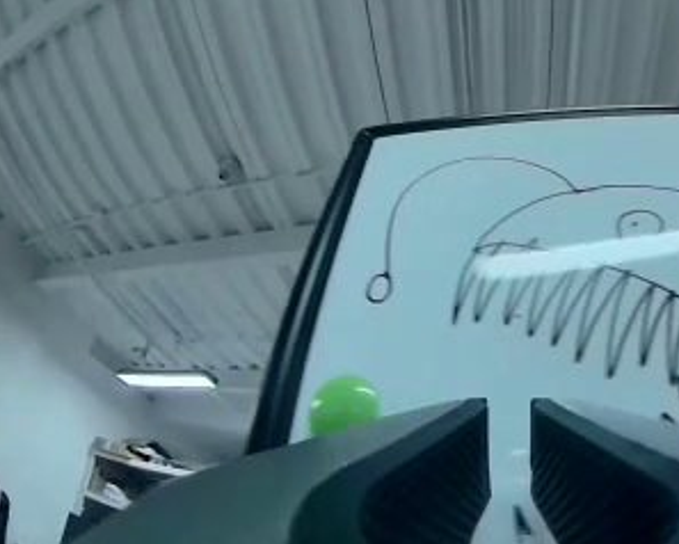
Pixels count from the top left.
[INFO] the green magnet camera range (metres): 0.142
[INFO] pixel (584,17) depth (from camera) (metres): 0.902
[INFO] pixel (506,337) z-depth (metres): 0.140
